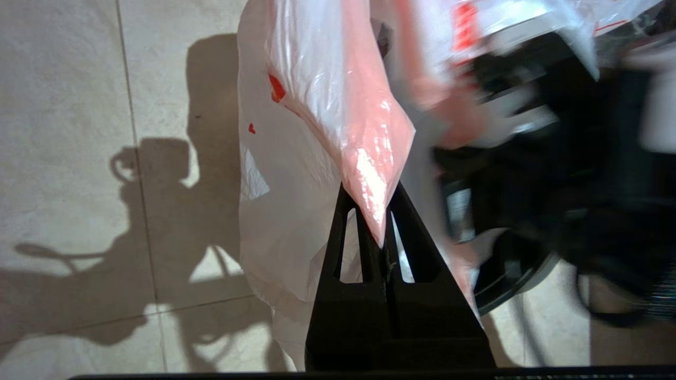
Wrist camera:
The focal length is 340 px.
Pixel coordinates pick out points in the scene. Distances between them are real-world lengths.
The straight-line distance between pixel (522, 304) and pixel (158, 115) is 71 cm.
As far as I can tell, pixel (164, 350) is 47 cm from the camera.
Looking through the camera, pixel (158, 115) is about 45 cm away.
The estimated depth of pixel (26, 221) from the camera is 41 cm.
Pixel (202, 205) has a depth from the camera of 47 cm.
Between pixel (34, 263) and pixel (522, 304), the one closer to the camera is pixel (34, 263).
The Euclidean distance from pixel (202, 205) to pixel (34, 263) measures 20 cm.
